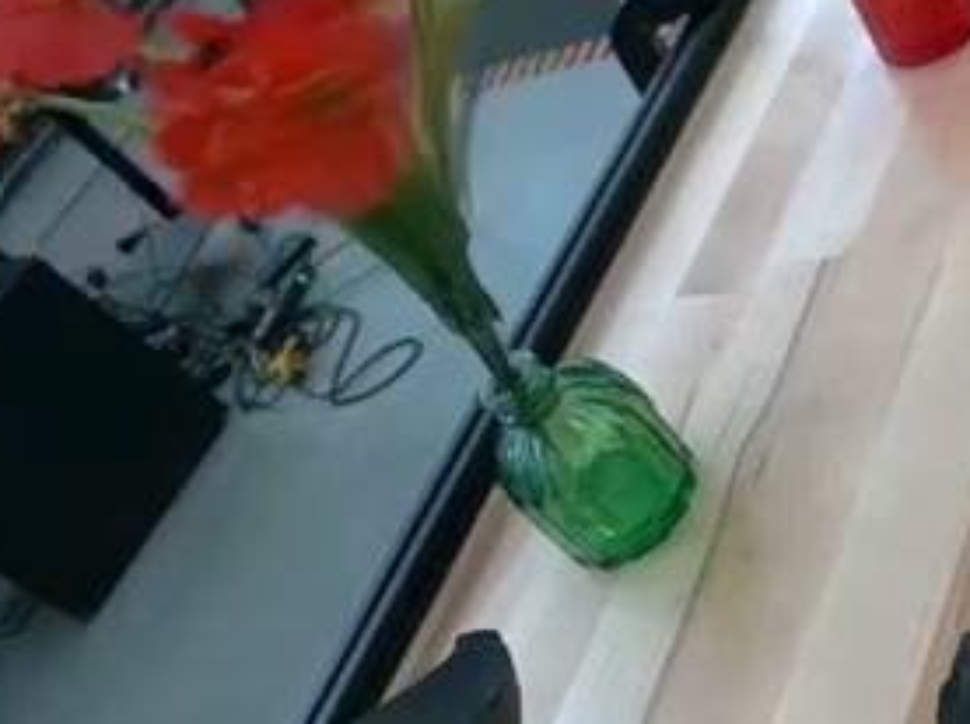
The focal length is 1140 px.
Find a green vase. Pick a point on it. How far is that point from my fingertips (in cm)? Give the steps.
Where the fingertips would meet: pixel (735, 684), depth ≈ 11.0 cm
Green vase: pixel (593, 459), depth ≈ 41.2 cm
Ahead = object depth - fingertip depth = 41.2 - 11.0 = 30.2 cm
Right of the fingertips ≈ -2.3 cm
Down from the fingertips ≈ -2.9 cm
Distance = √(ahead² + right² + down²) = √(30.2² + (-2.3)² + (-2.9)²) = 30.4 cm
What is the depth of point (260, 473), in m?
2.514
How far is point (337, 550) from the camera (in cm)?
216.2
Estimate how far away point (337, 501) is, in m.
2.263
